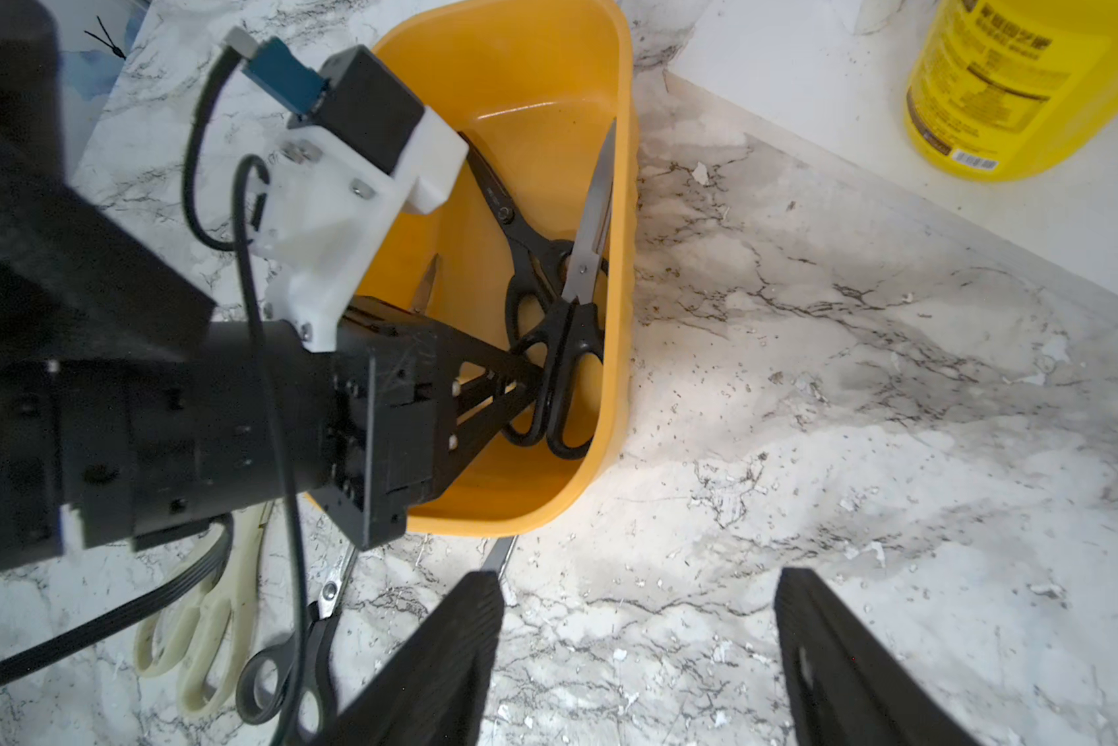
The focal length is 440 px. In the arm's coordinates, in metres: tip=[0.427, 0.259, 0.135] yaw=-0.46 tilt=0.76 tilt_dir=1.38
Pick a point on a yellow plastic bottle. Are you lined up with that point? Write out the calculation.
Yellow plastic bottle: at (1055, 32)
Going straight down, the gripper lands at: (691, 533)
Offset right in the image ≈ 0.119 m
Offset up in the image ≈ 0.140 m
Image right, in the arm's axes = (cos(yaw), sin(yaw)) = (cos(-0.46), sin(-0.46)) = (0.896, -0.444)
Image up, in the arm's axes = (-sin(yaw), cos(yaw)) = (0.444, 0.896)
Move = offset right · image right + offset up · image up = 0.119 · (0.896, -0.444) + 0.140 · (0.444, 0.896) = (0.169, 0.073) m
New position = tip + move = (0.427, 0.259) + (0.169, 0.073) = (0.596, 0.332) m
Distance to move = √(0.169² + 0.073²) = 0.184 m
Lined up (within 0.02 m)? 0.184 ≥ 0.02, so no
